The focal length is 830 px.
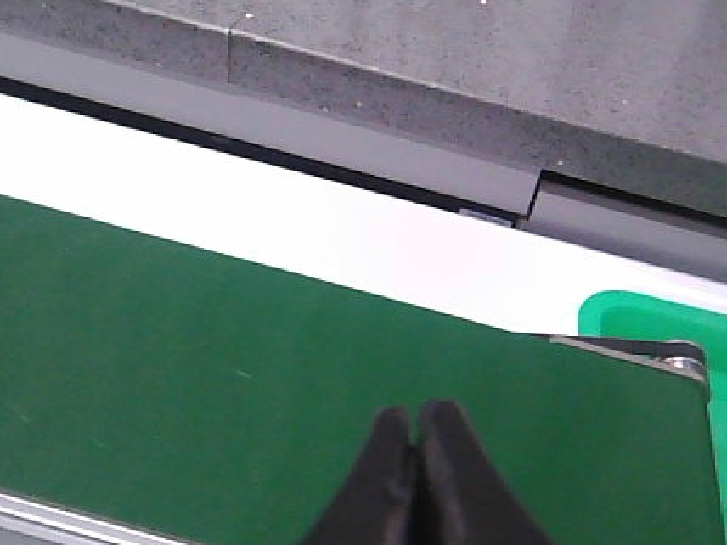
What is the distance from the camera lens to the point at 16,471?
30.7 centimetres

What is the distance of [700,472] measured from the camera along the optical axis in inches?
13.85

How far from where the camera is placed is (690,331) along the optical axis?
1.620 ft

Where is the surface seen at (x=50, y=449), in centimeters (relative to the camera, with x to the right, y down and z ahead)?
(-11.3, 6.4, 31.5)

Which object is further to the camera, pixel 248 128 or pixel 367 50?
pixel 248 128

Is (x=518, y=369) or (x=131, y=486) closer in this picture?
(x=131, y=486)

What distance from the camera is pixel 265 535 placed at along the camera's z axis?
0.991 ft

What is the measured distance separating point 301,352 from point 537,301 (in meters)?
0.214

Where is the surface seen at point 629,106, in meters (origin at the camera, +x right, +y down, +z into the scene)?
(0.180, -0.113, 0.555)

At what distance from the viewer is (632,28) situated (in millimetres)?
666

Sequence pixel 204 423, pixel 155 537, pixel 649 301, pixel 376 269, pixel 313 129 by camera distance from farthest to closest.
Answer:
pixel 313 129, pixel 376 269, pixel 649 301, pixel 204 423, pixel 155 537

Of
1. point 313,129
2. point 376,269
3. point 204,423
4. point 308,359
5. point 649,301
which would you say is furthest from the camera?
point 313,129

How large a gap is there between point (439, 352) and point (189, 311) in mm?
114

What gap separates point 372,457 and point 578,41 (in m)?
0.590

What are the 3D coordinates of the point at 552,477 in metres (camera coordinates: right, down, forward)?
(0.077, 0.083, 0.339)

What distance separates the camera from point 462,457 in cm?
9.4

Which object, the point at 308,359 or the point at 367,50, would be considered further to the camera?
the point at 367,50

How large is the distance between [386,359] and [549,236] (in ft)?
0.863

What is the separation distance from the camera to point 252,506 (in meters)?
0.309

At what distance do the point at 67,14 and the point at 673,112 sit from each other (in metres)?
0.408

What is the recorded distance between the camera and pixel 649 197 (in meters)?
0.565

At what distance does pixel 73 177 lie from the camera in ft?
1.809

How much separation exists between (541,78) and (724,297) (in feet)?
0.646
